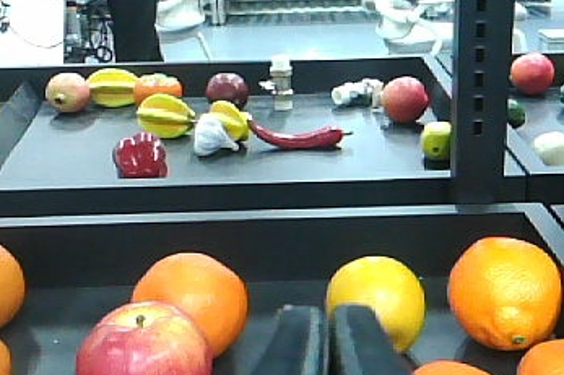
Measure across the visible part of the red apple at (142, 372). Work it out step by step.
Physical size ≈ 9.3 cm
Edge pixels: (77, 372), (210, 372)
Size in the image = 210 - 77 = 133 px
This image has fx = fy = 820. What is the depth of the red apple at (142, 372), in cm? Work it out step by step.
Depth = focal length · physical size / size in the image = 820 · 9.3 / 133 = 57.3 cm
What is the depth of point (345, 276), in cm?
68.9
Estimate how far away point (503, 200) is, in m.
0.942
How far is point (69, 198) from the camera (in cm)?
93.3
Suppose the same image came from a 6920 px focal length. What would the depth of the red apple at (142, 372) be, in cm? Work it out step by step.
Depth = focal length · physical size / size in the image = 6920 · 9.3 / 133 = 483.9 cm
